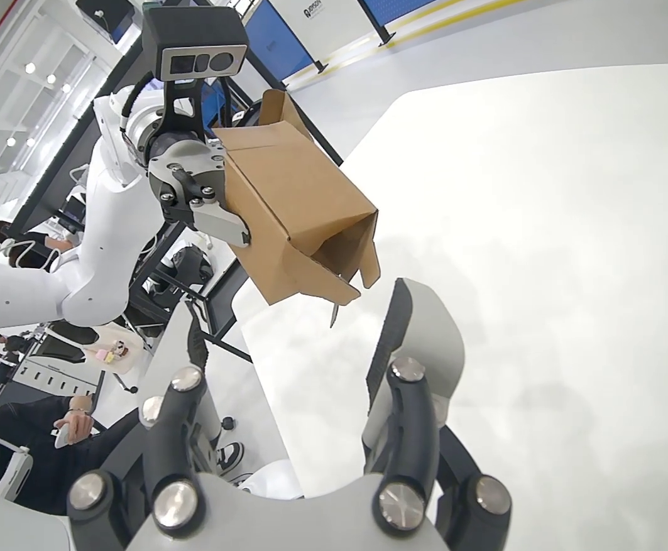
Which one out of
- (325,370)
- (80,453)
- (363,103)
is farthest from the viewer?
(363,103)

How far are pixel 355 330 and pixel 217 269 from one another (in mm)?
2138

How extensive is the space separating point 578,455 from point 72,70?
649.2 centimetres

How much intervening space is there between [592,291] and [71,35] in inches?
253.54

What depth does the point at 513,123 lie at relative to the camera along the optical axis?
414 millimetres

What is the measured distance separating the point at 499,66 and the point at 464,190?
55.40 inches

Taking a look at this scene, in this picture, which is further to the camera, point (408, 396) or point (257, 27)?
point (257, 27)

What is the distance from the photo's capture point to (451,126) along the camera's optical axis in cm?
49.4

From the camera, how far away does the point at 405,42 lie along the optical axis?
2140 millimetres

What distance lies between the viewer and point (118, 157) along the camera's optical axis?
0.956ft

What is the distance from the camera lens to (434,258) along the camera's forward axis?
38.0 cm

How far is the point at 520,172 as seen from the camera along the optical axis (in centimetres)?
36.8

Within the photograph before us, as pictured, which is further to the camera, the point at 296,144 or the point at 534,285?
the point at 534,285

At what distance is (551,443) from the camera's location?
22.4cm

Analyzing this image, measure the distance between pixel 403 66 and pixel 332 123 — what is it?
58.1 centimetres

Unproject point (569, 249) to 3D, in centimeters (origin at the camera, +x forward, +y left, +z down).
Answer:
(29.0, -21.4, -2.4)

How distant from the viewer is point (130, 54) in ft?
2.087

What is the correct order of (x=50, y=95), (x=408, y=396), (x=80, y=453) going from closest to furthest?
(x=408, y=396) → (x=80, y=453) → (x=50, y=95)

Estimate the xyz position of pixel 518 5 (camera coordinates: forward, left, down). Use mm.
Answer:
(1549, -965, -1399)

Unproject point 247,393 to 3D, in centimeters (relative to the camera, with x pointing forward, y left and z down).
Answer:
(128.1, 38.2, 51.5)

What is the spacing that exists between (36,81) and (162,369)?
6555mm

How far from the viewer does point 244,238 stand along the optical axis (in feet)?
0.711

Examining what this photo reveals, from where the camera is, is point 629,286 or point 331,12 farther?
point 331,12
